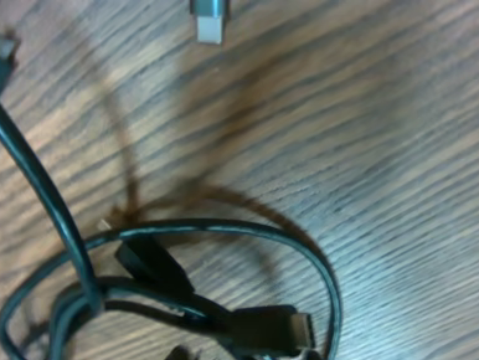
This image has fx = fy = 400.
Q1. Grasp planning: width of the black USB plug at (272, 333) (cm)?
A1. 1.2

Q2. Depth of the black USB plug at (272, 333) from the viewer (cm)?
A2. 9.5

